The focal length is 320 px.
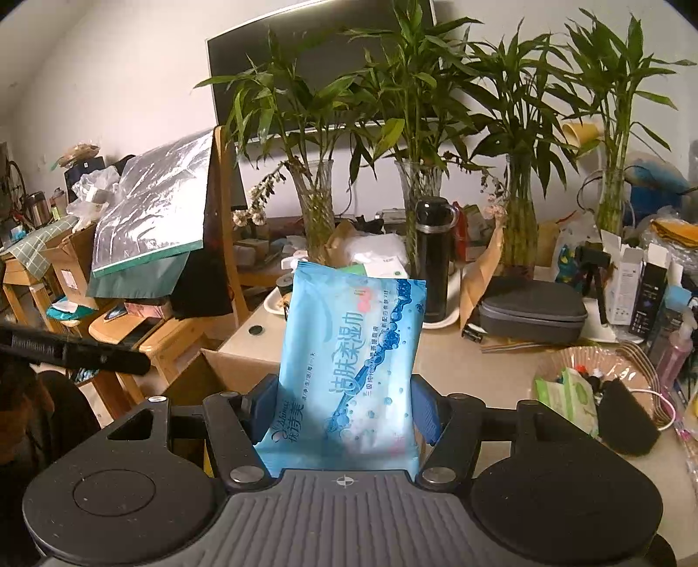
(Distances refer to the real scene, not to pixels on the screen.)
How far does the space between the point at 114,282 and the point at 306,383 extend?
95.8 centimetres

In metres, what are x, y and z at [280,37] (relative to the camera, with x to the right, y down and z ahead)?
(-0.244, -1.004, 0.915)

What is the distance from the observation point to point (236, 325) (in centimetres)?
102.3

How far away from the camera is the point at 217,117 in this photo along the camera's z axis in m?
1.17

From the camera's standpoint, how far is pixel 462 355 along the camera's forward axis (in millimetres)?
547

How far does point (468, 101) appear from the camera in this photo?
0.90 m

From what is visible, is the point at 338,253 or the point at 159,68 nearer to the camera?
the point at 338,253

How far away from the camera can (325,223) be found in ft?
2.58

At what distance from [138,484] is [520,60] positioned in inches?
28.35

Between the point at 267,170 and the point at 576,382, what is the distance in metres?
1.37

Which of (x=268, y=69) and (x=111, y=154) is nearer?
(x=268, y=69)

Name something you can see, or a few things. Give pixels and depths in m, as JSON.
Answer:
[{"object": "desk", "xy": [480, 362], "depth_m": 0.523}, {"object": "box", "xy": [227, 371], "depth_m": 0.356}, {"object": "blue wipes pack", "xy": [349, 362], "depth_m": 0.136}]

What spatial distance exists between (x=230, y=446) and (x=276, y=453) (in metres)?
0.06

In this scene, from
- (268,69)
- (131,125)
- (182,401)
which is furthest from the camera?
(131,125)

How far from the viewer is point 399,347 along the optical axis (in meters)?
0.14

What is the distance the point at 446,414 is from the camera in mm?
91

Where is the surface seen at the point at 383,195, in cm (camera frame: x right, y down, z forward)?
(15.1, -42.3, 122.8)

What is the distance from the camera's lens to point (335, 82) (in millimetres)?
536
